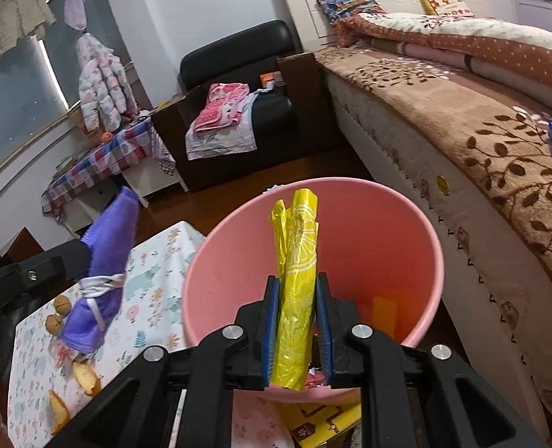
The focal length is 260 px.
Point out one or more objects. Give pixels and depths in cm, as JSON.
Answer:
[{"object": "purple mask", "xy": [102, 270], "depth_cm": 11.6}, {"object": "yellow packet", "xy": [319, 419], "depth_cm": 28.7}, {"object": "crumpled yellow wrapper", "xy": [296, 257], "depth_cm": 11.9}, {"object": "pink bin", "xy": [227, 257], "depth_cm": 28.0}]

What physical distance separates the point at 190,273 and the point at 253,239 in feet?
0.30

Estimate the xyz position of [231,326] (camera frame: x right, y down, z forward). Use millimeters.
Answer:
(-16, 35, 84)

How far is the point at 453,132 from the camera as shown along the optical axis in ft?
1.04

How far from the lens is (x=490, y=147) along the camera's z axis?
0.25 metres

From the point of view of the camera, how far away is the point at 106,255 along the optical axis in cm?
11.6

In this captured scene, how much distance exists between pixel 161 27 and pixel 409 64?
178.0cm

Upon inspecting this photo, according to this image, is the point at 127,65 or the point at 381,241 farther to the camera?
the point at 127,65

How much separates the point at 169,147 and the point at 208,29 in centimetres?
99.4

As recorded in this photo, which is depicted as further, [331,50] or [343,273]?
[331,50]

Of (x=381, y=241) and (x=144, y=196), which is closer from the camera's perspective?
(x=381, y=241)

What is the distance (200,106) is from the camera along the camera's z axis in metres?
1.44

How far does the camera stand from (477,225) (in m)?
0.30

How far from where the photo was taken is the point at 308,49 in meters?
1.46

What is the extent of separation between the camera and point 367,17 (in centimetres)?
94.8

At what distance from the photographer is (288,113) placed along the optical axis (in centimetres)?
120.0

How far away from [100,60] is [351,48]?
64.56 inches

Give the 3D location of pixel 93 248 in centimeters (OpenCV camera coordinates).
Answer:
(-9.8, 1.4, 11.4)
